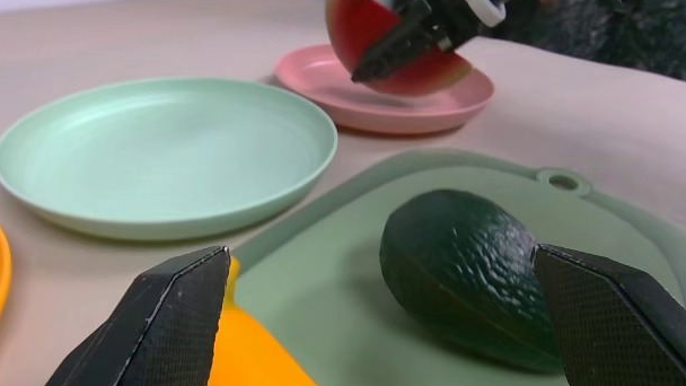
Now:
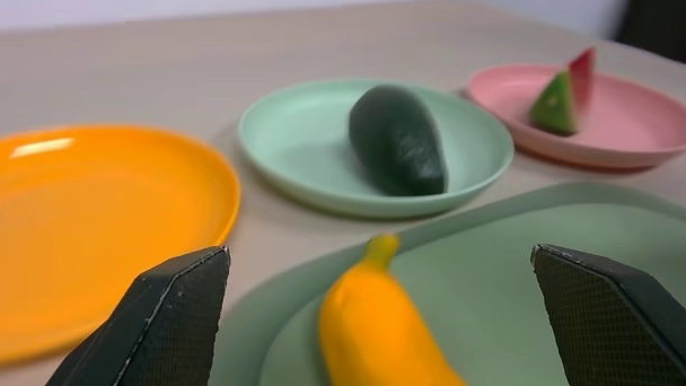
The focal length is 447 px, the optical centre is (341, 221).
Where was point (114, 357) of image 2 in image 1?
on the gripper
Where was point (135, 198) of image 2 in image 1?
out of view
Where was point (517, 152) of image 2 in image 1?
[339, 133]
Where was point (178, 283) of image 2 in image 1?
on the gripper
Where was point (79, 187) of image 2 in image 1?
out of view
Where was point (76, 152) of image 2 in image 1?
out of view
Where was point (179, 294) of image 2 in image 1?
on the gripper
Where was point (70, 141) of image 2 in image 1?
out of view
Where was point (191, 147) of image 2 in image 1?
out of view
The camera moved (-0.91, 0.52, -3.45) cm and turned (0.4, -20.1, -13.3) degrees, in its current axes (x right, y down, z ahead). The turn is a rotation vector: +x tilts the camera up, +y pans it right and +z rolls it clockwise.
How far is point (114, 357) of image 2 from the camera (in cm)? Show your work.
Same point in image 1: it moves with the camera, so can't triangulate
Depth ≈ 5.9 cm
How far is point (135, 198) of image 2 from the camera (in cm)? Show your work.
Same point in image 1: out of view, so can't triangulate
Depth ≈ 26.4 cm
